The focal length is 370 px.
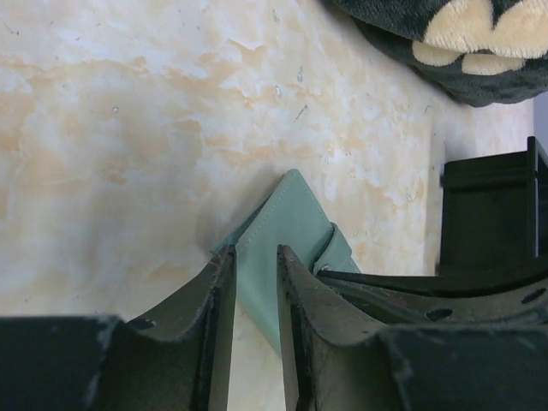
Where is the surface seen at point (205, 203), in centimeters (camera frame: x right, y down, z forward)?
(-3.4, -0.1, 18.2)

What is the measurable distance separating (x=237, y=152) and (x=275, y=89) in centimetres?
5.1

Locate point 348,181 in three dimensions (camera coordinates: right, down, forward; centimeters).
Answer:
(5.3, -1.7, 26.8)

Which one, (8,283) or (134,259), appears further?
(134,259)

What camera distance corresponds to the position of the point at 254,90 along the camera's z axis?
8.23 inches

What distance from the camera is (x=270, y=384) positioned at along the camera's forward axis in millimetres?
206

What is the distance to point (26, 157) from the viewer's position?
0.423 feet

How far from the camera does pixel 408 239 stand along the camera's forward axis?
0.326 meters

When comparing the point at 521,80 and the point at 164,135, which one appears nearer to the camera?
the point at 164,135

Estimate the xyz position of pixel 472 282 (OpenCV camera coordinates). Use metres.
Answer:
(0.079, 0.031, 0.152)

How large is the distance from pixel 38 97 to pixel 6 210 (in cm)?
4.3

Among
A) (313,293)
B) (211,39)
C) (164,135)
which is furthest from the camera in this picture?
(211,39)

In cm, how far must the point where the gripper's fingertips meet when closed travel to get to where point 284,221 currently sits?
5.5

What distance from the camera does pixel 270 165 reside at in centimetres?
21.5

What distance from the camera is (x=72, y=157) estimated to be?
5.51 inches

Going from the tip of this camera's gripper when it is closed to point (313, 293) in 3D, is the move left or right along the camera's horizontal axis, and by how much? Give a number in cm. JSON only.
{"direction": "right", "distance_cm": 1.8}

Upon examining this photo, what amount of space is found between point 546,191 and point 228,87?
36.8 centimetres

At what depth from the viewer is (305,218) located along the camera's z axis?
21.4cm

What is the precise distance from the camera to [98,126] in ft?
0.483

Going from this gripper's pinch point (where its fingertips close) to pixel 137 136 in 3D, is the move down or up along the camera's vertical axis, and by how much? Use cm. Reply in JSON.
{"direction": "up", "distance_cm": 5.0}

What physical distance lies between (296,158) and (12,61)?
15.2cm

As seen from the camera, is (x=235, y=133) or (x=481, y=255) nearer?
(x=235, y=133)

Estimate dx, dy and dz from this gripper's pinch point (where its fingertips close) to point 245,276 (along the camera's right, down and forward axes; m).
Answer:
(-0.006, 0.015, 0.031)

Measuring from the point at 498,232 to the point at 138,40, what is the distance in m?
0.329

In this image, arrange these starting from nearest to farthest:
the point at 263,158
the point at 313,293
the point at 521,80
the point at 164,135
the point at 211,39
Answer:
the point at 313,293 < the point at 164,135 < the point at 211,39 < the point at 263,158 < the point at 521,80

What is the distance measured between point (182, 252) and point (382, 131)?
0.667 feet

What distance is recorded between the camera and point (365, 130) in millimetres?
287
